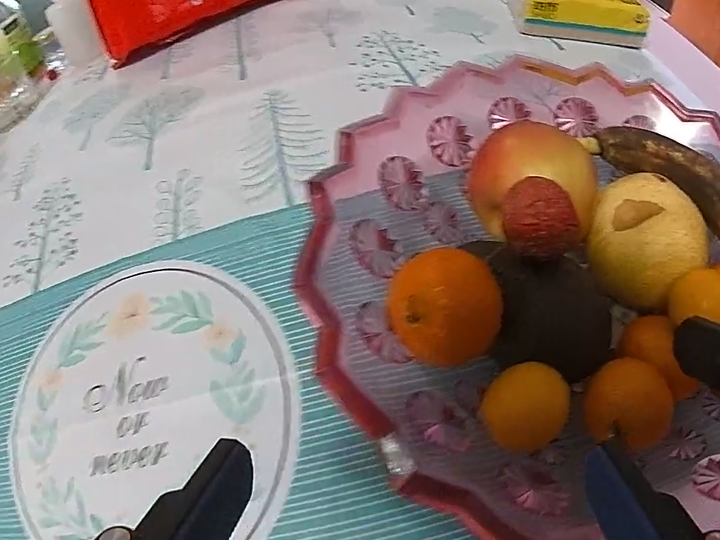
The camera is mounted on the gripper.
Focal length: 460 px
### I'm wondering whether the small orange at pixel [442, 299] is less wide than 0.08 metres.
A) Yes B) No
A

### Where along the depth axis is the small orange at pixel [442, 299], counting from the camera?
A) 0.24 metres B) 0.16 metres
B

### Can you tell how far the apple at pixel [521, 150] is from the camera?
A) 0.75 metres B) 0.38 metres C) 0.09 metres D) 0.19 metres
D

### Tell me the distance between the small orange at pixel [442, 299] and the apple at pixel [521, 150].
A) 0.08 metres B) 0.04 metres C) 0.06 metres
A

